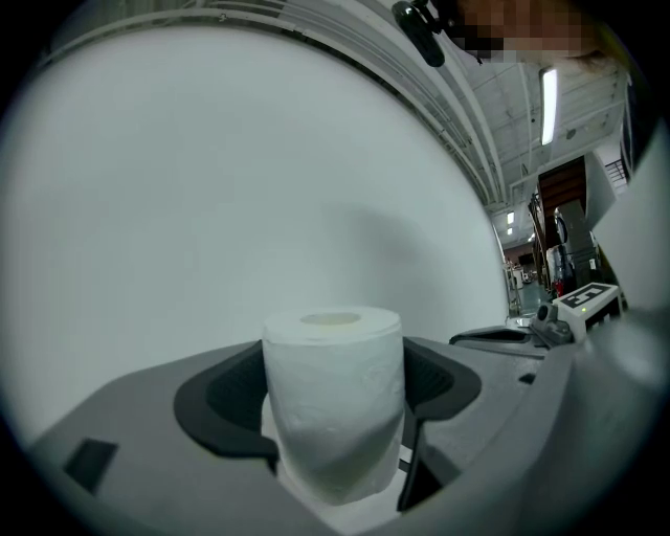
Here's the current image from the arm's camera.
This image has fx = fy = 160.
At what distance from the camera does the surface at x=294, y=221 appear?
17.8 cm
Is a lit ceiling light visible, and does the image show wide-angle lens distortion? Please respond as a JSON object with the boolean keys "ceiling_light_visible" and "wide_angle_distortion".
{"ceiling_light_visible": true, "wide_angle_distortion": true}
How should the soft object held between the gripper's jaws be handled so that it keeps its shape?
Grip it gently around its sides and avoid squeezing it hard.
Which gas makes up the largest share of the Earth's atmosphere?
Nitrogen
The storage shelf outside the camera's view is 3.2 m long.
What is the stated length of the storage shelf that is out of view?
3.2 m
depth from camera for the surface at x=395, y=217
27.2 cm
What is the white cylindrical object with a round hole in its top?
A roll of toilet paper
From the camera's viewpoint, is the roll @ x=333, y=403 closer in than the surface at x=322, y=184? (yes/no)
yes
